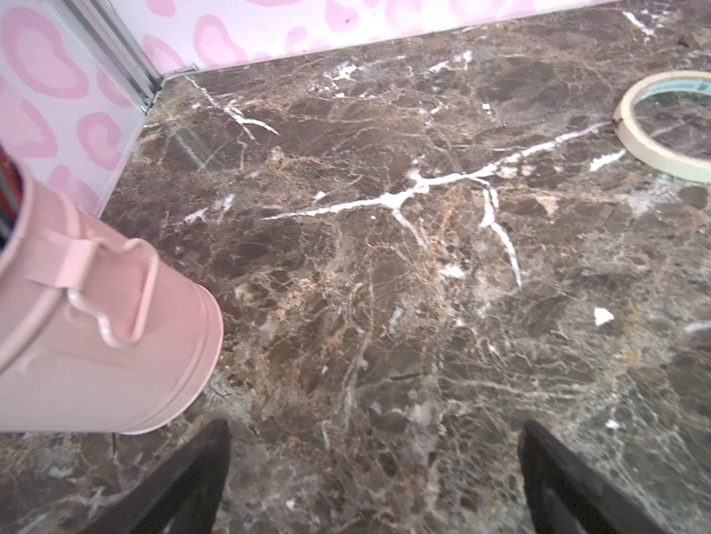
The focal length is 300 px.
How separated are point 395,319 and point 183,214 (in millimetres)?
195

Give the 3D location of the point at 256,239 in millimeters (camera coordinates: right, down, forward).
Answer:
(-73, -19, 228)

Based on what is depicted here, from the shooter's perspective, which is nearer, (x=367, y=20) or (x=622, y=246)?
(x=622, y=246)

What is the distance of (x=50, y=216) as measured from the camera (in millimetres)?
112

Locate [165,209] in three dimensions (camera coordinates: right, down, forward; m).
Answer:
(-0.159, -0.046, 0.262)

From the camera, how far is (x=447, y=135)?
0.774 ft

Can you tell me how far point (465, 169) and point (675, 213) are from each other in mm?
129

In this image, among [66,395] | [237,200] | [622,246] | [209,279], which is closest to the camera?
[66,395]

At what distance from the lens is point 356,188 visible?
230 millimetres

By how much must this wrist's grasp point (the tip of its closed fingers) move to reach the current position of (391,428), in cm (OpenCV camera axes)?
(1.3, 2.8, 5.9)

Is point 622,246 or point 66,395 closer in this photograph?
point 66,395

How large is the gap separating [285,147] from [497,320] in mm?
215

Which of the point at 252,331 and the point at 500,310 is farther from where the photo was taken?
the point at 252,331

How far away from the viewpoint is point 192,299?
182 millimetres

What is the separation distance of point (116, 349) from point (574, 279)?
232 millimetres

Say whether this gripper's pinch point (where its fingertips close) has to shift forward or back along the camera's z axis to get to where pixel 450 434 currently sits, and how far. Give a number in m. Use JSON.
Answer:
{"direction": "forward", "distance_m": 0.052}

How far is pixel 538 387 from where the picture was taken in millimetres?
148

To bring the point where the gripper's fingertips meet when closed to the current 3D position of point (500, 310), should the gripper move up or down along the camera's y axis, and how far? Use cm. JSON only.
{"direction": "up", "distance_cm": 2.7}

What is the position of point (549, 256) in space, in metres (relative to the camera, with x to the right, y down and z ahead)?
(0.119, -0.006, 0.176)

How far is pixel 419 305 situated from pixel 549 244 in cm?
8.9

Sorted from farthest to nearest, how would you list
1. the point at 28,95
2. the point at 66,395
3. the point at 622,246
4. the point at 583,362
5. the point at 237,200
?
the point at 28,95 → the point at 237,200 → the point at 622,246 → the point at 583,362 → the point at 66,395

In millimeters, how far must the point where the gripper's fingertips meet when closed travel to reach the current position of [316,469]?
79

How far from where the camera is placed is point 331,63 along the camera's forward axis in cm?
31.1

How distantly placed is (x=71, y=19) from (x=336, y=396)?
0.443m

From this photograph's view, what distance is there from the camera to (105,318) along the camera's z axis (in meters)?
0.122

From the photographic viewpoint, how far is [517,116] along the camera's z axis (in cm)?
23.0

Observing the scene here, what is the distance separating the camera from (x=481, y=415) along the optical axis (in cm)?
14.8
